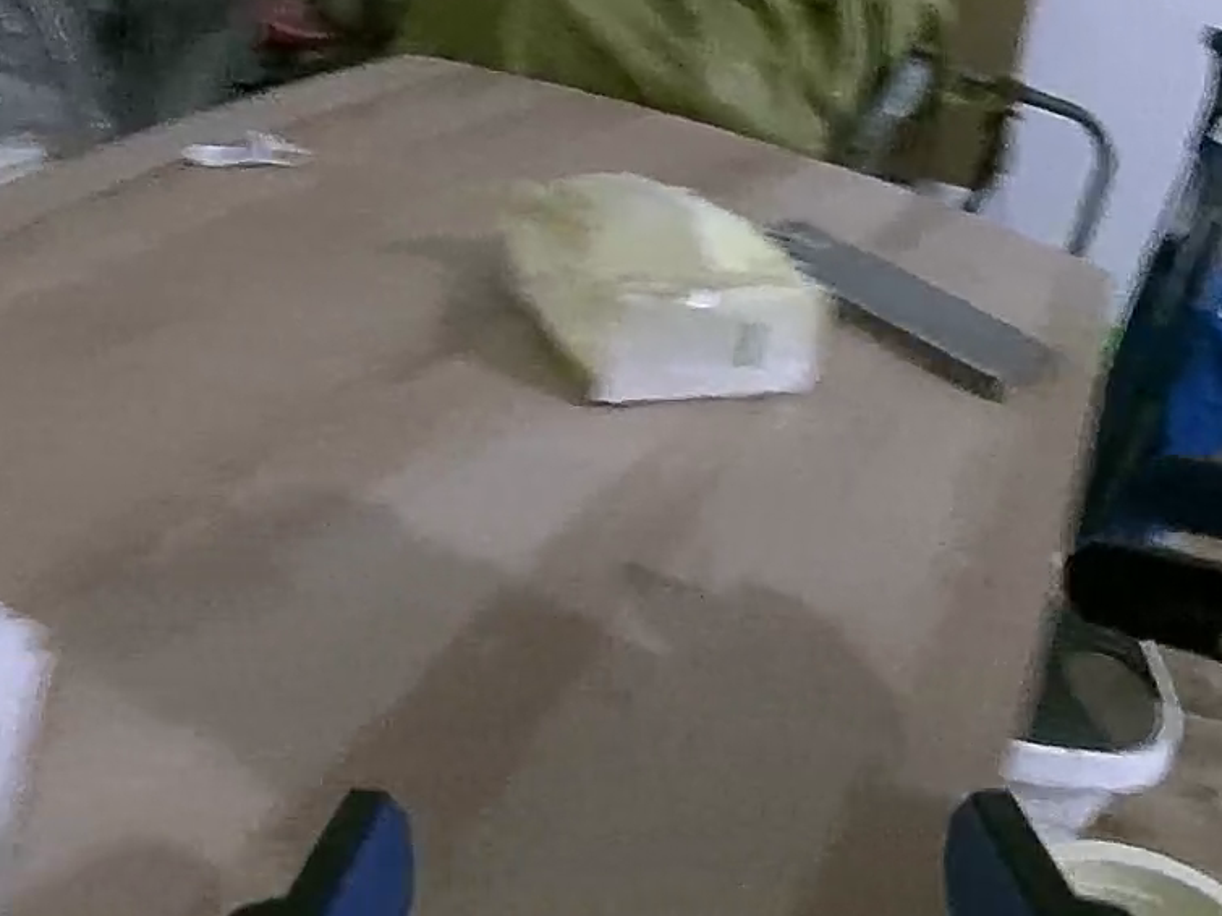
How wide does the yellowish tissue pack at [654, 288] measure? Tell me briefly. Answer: Around 4.6 inches across.
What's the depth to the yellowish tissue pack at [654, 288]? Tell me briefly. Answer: Somewhere near 13.6 inches.
